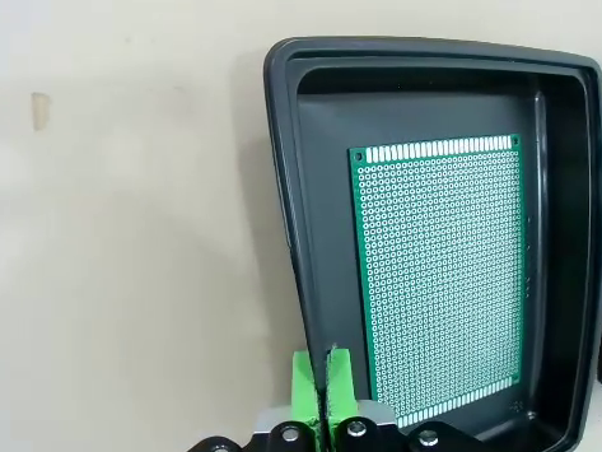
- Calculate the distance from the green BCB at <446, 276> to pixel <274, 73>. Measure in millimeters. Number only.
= 104
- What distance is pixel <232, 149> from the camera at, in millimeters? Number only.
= 150
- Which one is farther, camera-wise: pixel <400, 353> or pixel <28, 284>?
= pixel <400, 353>
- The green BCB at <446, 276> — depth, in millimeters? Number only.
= 173
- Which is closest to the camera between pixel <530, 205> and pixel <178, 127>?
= pixel <178, 127>
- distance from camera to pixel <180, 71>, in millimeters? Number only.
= 142
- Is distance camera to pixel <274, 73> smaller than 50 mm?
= No.
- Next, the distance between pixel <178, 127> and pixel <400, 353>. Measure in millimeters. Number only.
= 117
